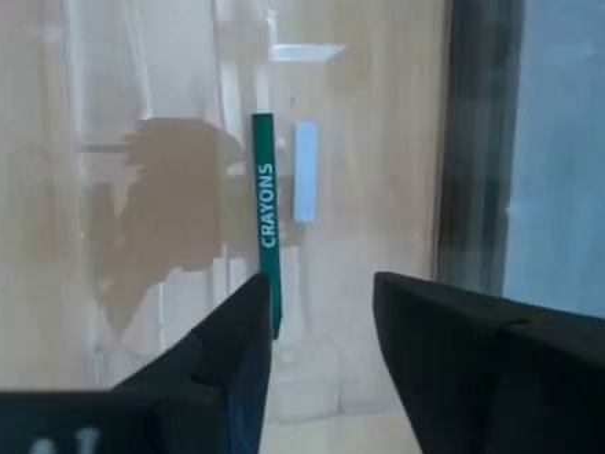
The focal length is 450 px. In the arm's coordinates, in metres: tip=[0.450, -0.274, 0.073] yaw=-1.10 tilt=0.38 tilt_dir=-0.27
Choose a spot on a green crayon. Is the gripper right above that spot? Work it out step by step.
Green crayon: pixel (267, 223)
Going straight down, the gripper lands at: (257, 251)
Error right in the image ≈ 0.004 m
Error up in the image ≈ 0.012 m
Image right, in the arm's axes = (cos(yaw), sin(yaw)) = (cos(-1.10), sin(-1.10)) = (0.454, -0.891)
Image up, in the arm's axes = (-sin(yaw), cos(yaw)) = (0.891, 0.454)
Move = error right × image right + error up × image up = 0.004 × (0.454, -0.891) + 0.012 × (0.891, 0.454) = (0.013, 0.002) m
New position = tip + move = (0.450, -0.274) + (0.013, 0.002) = (0.463, -0.272) m
Distance to move = √(0.013² + 0.002²) = 0.013 m
Lined up (within 0.02 m)? 0.013 < 0.02, so yes
